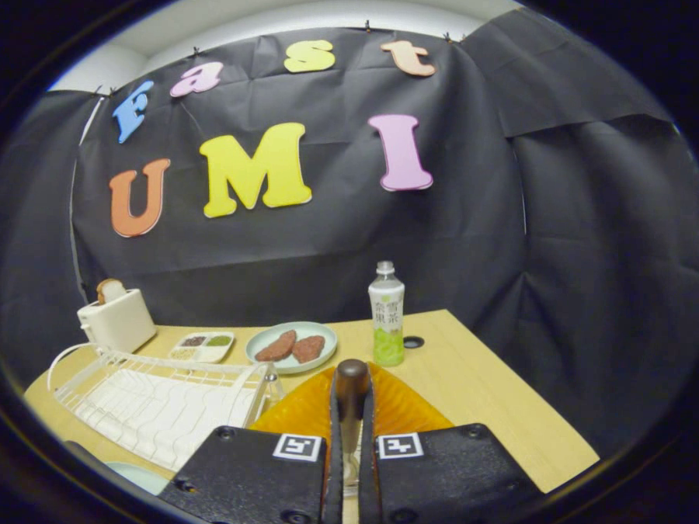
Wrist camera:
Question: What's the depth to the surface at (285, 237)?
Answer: Approximately 28.2 in.

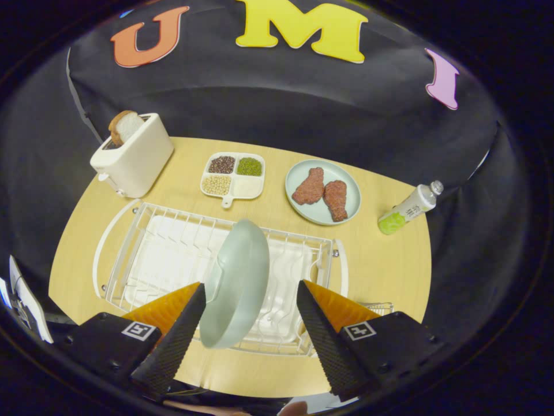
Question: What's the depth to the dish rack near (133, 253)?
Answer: Approximately 12.6 in.

